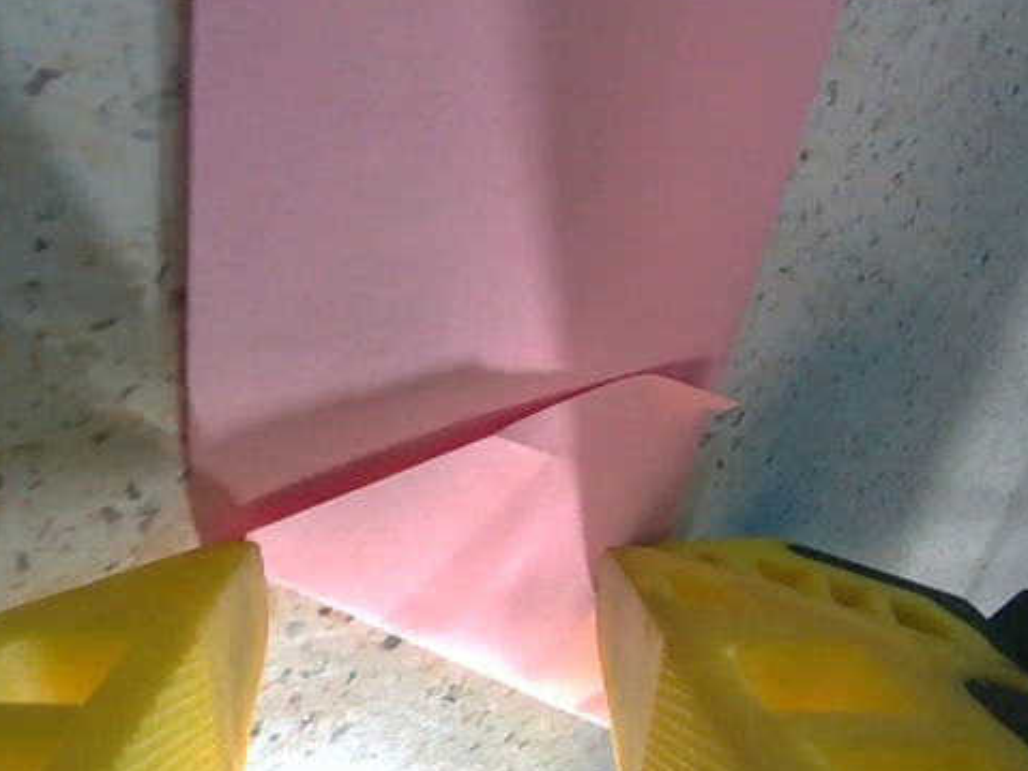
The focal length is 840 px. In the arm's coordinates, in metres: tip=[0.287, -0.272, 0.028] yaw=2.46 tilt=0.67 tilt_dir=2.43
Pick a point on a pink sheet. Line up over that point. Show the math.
Pink sheet: pixel (516, 9)
Going straight down, the gripper lands at: (347, 505)
Offset right in the image ≈ 0.024 m
Offset up in the image ≈ 0.057 m
Image right, in the arm's axes = (cos(yaw), sin(yaw)) = (cos(2.46), sin(2.46)) = (-0.777, 0.630)
Image up, in the arm's axes = (-sin(yaw), cos(yaw)) = (-0.630, -0.777)
Move = offset right × image right + offset up × image up = 0.024 × (-0.777, 0.630) + 0.057 × (-0.630, -0.777) = (-0.055, -0.029) m
Target = tip + move = (0.287, -0.272) + (-0.055, -0.029) = (0.232, -0.301) m
Length of the move = √((-0.055)² + (-0.029)²) = 0.062 m
Already lined up (within 0.02 m)? 0.062 ≥ 0.02, so no
